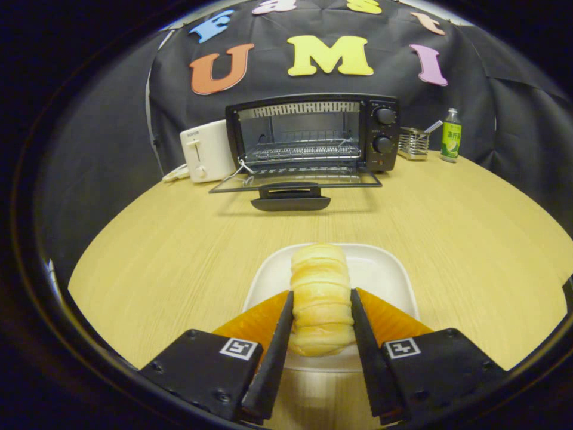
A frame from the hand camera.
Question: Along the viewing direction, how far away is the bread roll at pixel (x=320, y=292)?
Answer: Roughly 4.7 inches from the viewpoint.

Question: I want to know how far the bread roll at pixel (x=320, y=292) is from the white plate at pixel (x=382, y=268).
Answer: Estimated: 3.1 inches.

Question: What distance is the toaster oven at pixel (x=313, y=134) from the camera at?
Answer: 19.5 inches.

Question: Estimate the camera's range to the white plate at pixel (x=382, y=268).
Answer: Around 6.4 inches.

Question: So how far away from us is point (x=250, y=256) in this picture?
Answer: Depth: 8.1 inches.

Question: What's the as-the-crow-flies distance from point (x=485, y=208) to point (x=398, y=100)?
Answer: Straight line: 10.6 inches.

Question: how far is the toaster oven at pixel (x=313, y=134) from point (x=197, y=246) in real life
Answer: Best guess: 17.2 inches.

